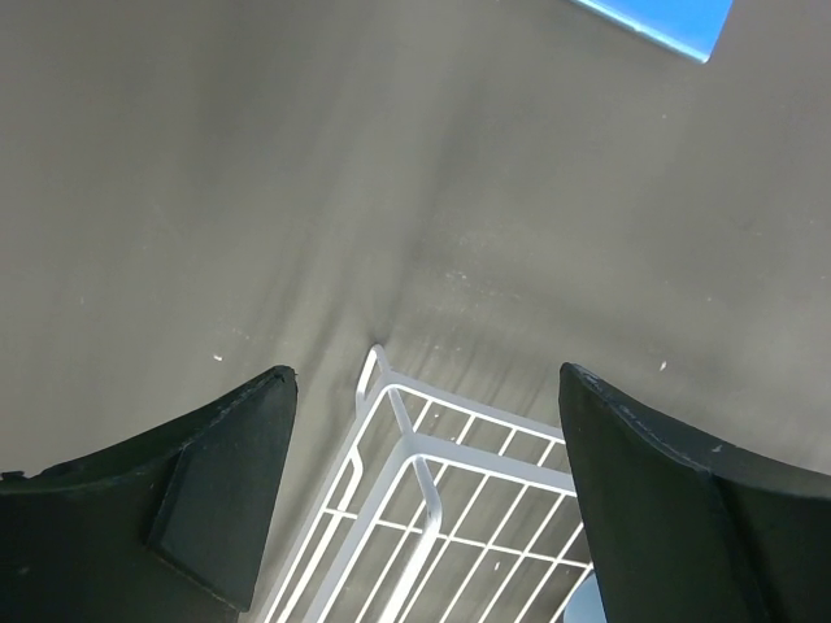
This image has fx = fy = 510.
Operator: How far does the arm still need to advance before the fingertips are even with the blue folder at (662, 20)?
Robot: 181 millimetres
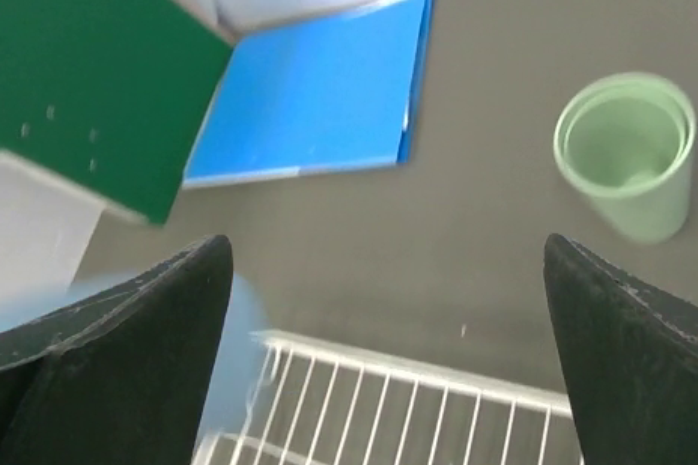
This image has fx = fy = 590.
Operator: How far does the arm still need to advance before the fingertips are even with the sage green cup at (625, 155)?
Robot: 228 millimetres
